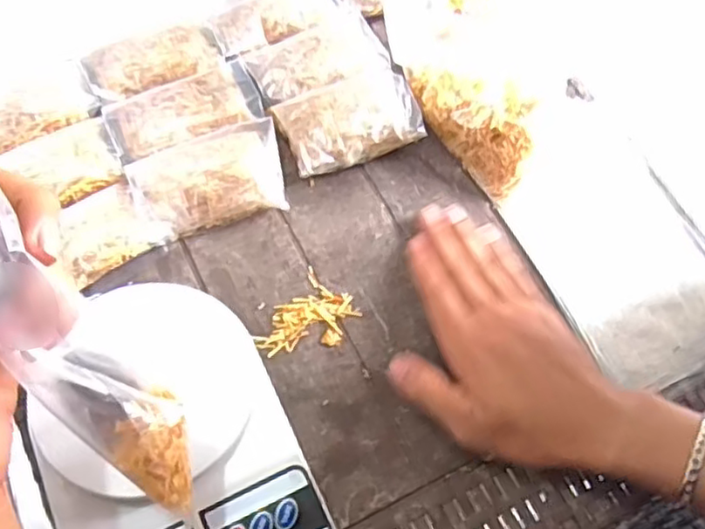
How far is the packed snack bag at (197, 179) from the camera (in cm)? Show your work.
Edge pixels: (133, 199), (280, 161)
Physical size ≈ 10.0 cm
Apparent size = √((280 − 133)² + (199 − 161)²) = 152 px
Focal length ≈ 660 px
Distance from the camera = focal length × physical size / apparent size = 660 × 10.0 / 152 = 43.4 cm
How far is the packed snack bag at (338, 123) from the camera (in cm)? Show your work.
Edge pixels: (288, 144), (414, 98)
Physical size ≈ 9.3 cm
Apparent size = √((414 − 288)² + (144 − 98)²) = 134 px
Distance from the camera = focal length × physical size / apparent size = 660 × 9.3 / 134 = 45.8 cm
